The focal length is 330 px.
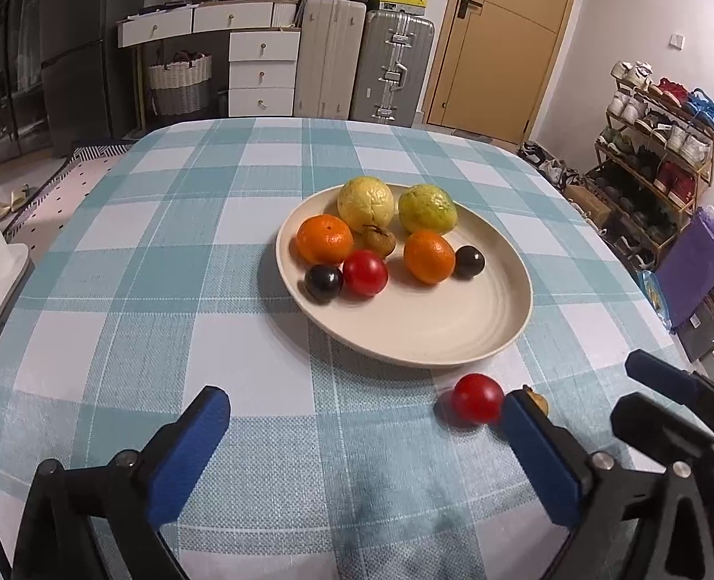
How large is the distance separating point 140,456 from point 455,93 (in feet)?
10.162

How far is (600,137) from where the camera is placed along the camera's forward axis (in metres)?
1.483

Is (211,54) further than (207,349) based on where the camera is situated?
Yes

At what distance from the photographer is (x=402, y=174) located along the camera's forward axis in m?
0.448

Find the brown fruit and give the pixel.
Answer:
(537, 401)

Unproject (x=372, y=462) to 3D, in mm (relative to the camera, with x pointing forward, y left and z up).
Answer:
(176, -9, -103)

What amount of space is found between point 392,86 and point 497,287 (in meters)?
1.926

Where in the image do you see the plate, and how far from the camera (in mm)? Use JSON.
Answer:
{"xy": [427, 334], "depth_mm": 247}

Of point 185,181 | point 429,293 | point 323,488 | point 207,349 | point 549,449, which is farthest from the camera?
point 185,181

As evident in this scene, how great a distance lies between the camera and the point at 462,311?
0.880 feet

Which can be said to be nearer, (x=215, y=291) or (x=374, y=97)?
(x=215, y=291)

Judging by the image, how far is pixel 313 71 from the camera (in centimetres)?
164.9

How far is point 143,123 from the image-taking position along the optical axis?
1.698m

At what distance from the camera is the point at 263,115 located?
1814 mm

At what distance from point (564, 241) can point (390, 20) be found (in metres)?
1.795

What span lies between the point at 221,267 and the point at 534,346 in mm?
286

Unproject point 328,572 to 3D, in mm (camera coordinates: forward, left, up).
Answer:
(125, 16, -150)

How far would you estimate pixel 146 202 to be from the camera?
12.76 inches

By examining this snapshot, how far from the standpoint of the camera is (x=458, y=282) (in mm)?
292
